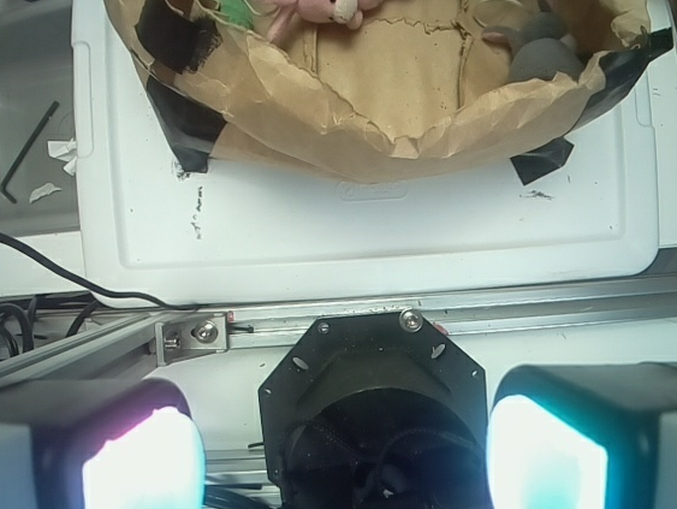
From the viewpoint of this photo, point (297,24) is 290 mm away.
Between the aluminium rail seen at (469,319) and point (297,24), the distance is 275 mm.
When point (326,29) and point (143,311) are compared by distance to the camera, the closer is point (326,29).
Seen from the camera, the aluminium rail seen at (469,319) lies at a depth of 347 mm.
